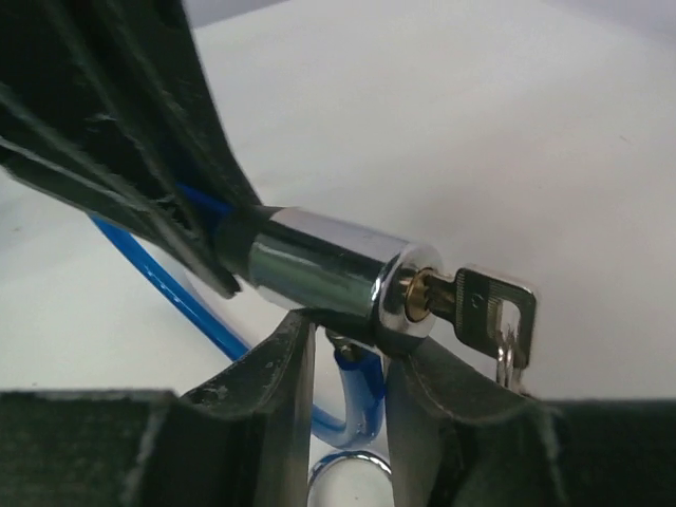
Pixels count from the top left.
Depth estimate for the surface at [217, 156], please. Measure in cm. Looks like 12.2 centimeters.
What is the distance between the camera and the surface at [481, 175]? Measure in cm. About 37.8 centimeters from the camera.
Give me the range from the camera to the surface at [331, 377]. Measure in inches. Roughly 10.8 inches.
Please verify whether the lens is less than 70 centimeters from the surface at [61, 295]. yep
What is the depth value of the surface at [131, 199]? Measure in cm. Roughly 11.7 centimeters.
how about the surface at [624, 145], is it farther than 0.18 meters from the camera yep
